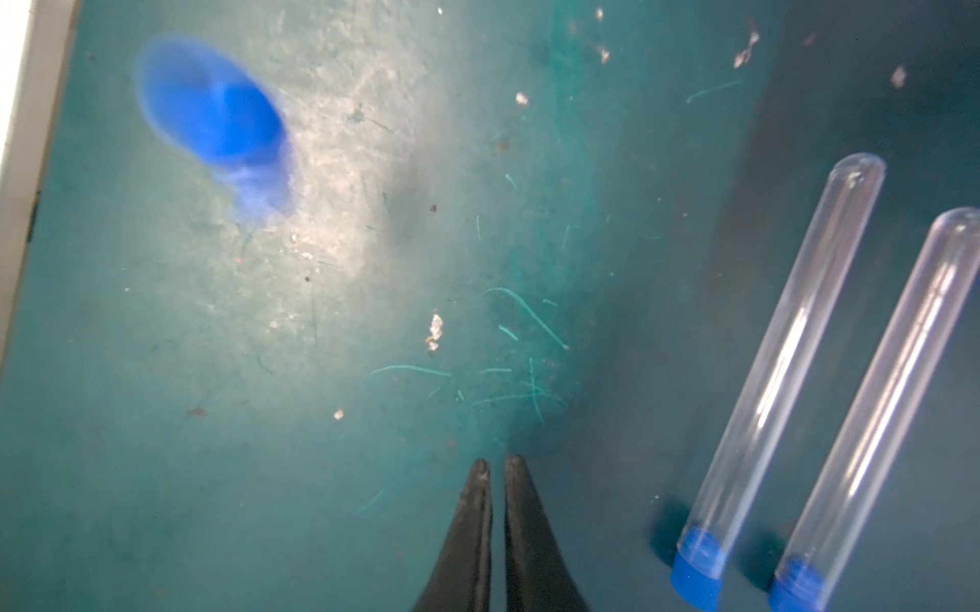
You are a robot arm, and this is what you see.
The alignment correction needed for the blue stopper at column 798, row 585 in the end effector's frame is 124 millimetres right and 76 millimetres down.
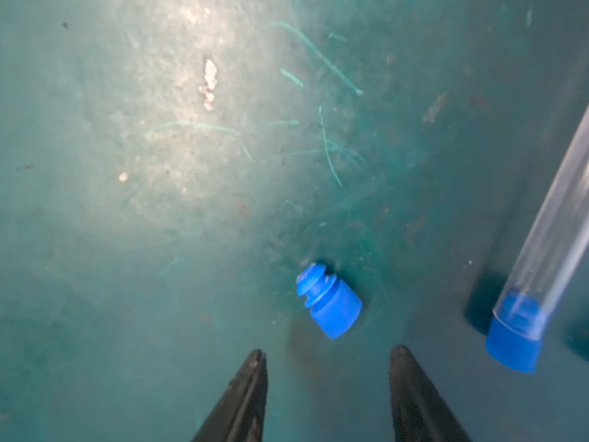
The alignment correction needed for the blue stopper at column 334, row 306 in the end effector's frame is 4 millimetres right and 9 millimetres up.
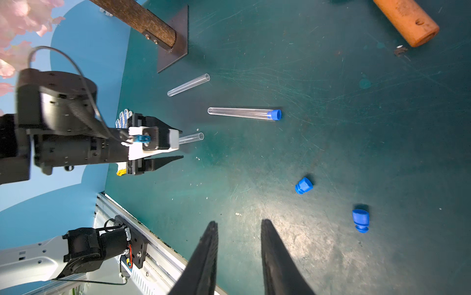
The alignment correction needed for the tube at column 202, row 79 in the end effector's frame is 80 millimetres left and 31 millimetres up.
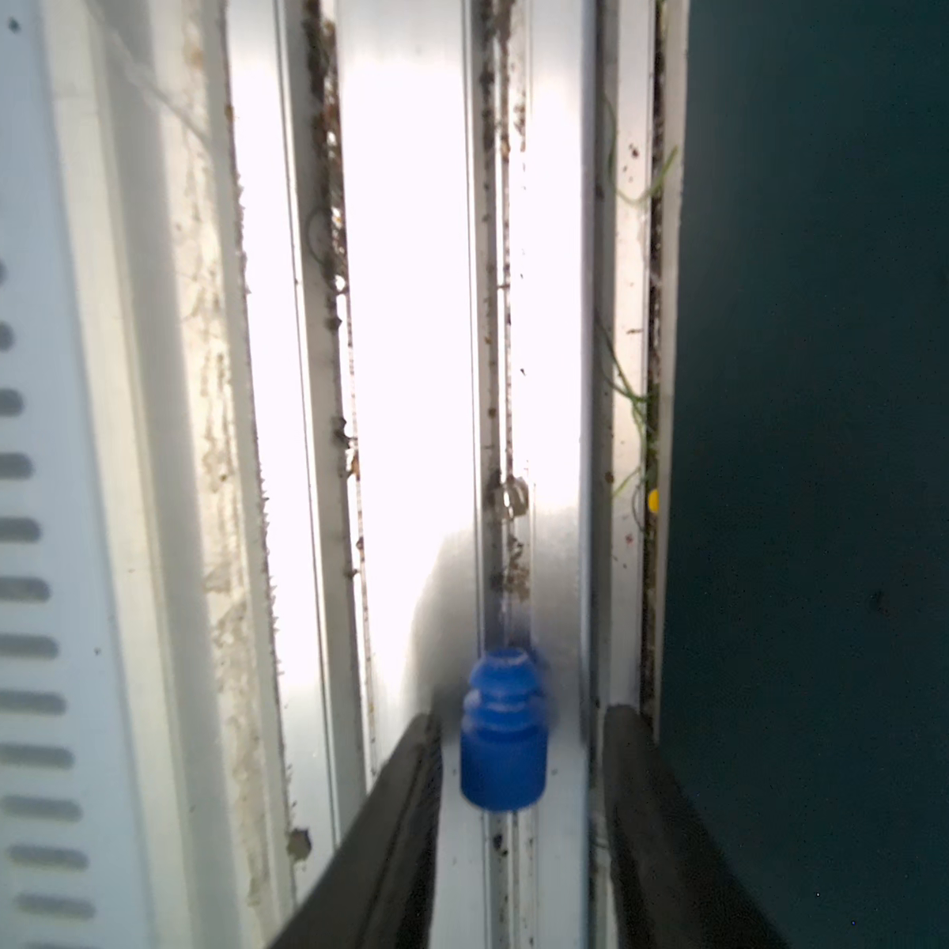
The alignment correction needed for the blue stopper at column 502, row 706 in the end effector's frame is 2 millimetres left and 14 millimetres up.
